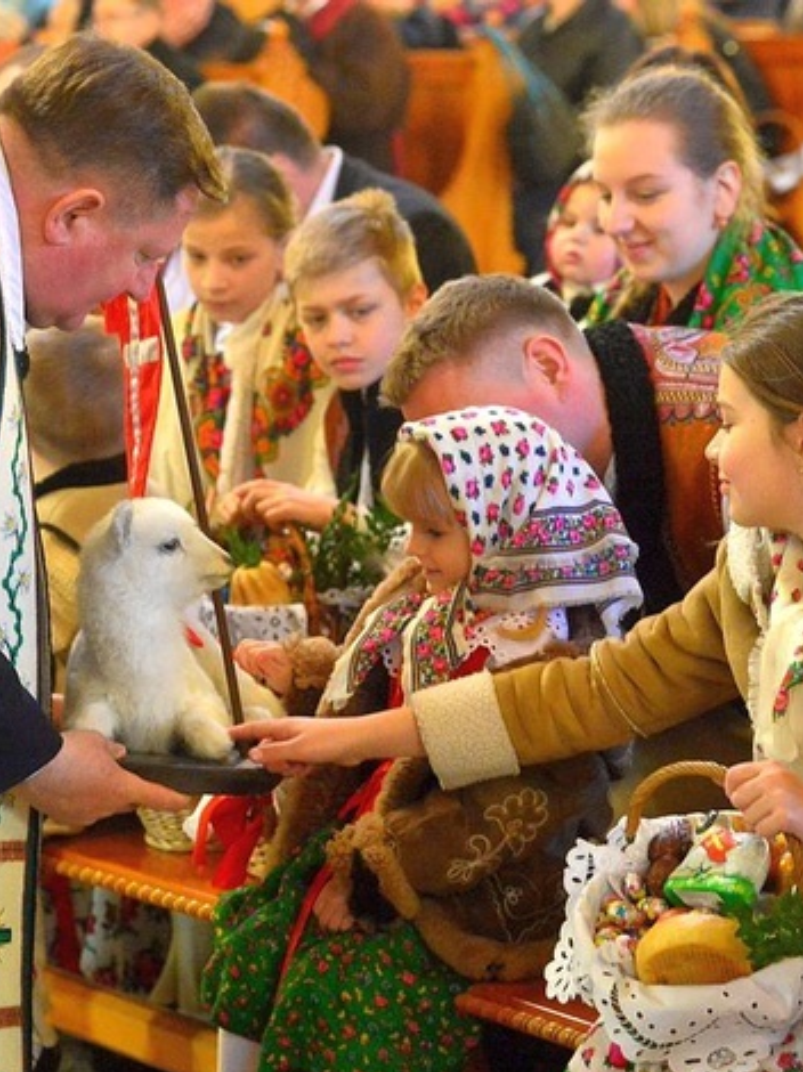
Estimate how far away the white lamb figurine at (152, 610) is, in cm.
313.7
